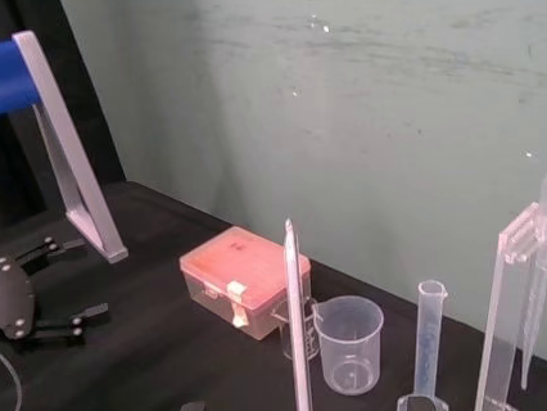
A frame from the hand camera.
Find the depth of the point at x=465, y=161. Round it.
Roughly 70 centimeters.
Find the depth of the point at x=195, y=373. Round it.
Roughly 47 centimeters.
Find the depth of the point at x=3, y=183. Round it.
Roughly 106 centimeters.
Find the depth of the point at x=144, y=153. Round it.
Roughly 142 centimeters.
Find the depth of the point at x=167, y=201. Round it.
Roughly 79 centimeters.
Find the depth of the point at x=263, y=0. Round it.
Roughly 85 centimeters.
